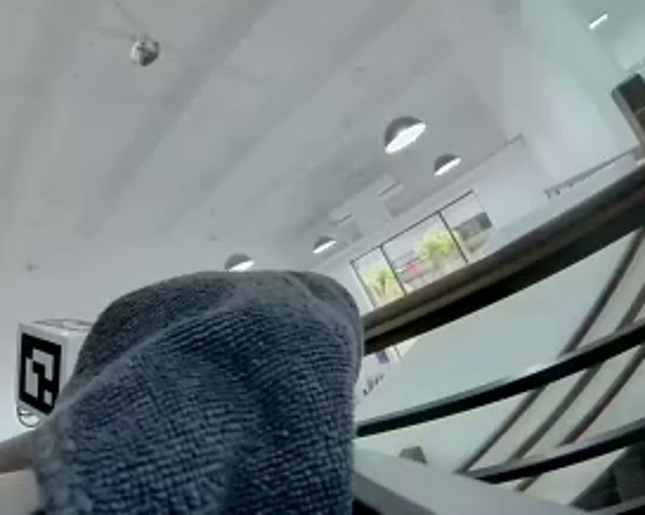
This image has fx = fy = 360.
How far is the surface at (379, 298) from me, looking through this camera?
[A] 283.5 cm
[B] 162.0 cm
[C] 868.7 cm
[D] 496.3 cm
C
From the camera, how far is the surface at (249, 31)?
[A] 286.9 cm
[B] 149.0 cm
A
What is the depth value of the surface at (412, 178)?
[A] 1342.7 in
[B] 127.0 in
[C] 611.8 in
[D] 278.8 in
D
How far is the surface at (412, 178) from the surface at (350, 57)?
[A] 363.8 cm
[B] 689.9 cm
A
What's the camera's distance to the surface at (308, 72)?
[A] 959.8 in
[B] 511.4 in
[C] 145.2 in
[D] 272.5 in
C
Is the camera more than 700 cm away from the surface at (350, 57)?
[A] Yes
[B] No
B
